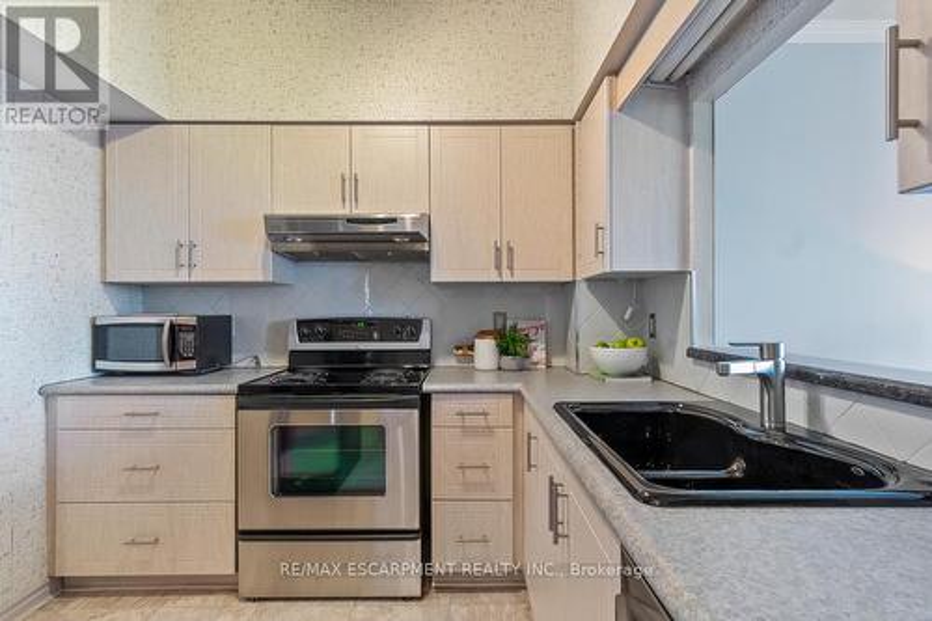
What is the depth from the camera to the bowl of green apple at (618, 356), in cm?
214.3
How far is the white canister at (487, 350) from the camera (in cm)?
262.7
